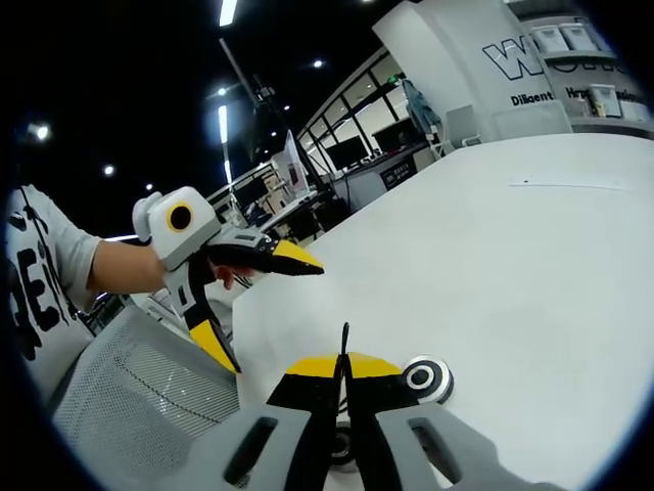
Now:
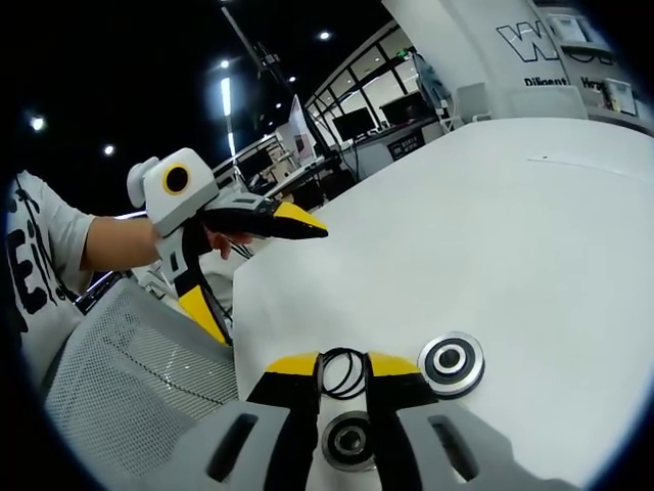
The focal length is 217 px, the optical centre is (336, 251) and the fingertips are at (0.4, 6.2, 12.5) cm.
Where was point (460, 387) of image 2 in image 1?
[429, 400]
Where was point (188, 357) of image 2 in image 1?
[193, 379]
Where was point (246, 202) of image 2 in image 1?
[247, 238]
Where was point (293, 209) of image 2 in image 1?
[291, 248]
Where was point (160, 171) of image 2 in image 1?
[164, 209]
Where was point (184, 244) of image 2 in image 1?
[190, 278]
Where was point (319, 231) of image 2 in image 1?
[315, 269]
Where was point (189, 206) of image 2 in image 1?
[193, 242]
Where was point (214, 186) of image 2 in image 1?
[215, 223]
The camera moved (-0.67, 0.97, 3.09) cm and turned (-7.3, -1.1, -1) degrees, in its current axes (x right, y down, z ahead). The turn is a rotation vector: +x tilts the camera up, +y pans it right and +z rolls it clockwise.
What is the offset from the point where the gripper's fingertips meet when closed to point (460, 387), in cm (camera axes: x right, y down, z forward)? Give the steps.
In image 1: (429, 400)
Lens distortion: too large to triangulate
Depth by eye ≈ 8.7 cm
Right of the camera ≈ 6.8 cm
Down from the camera ≈ 7.5 cm
From the fingertips = (right, down, depth) − fingertips = (6.8, 7.5, 8.7) − (0.4, 6.2, 12.5) = (6.4, 1.3, -3.8) cm
Is that point where the fingertips would close? no
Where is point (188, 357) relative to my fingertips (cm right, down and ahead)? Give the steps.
In image 1: (193, 379)
Lens distortion: too large to triangulate
Depth by eye ≈ 19.5 cm
Right of the camera ≈ -18.1 cm
Down from the camera ≈ 13.0 cm
From the fingertips = (right, down, depth) − fingertips = (-18.1, 13.0, 19.5) − (0.4, 6.2, 12.5) = (-18.5, 6.8, 7.0) cm
Is that point where the fingertips would close? no
